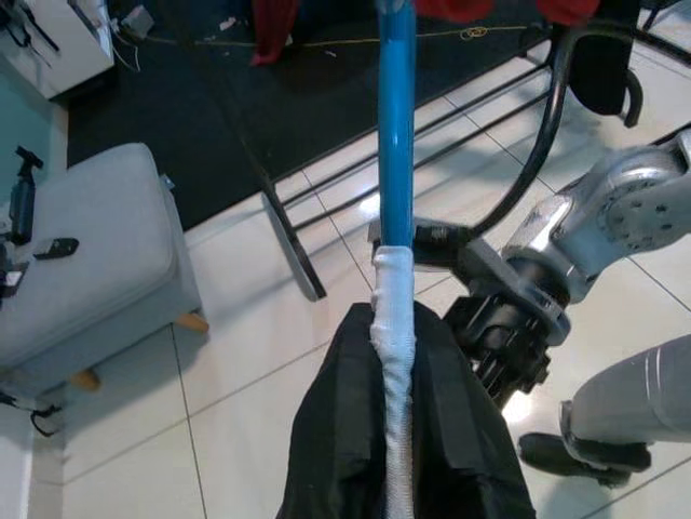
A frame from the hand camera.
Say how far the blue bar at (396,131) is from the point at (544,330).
approx 21.4 centimeters
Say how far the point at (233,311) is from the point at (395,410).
approx 116.6 centimeters
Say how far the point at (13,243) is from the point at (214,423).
approx 62.4 centimeters
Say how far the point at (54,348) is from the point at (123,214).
approx 31.6 centimeters
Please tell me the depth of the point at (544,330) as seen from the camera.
Somewhere near 26.2 centimeters.
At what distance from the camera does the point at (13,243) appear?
Roughly 100.9 centimeters.
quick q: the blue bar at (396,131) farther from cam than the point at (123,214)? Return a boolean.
false
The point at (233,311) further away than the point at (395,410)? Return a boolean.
true
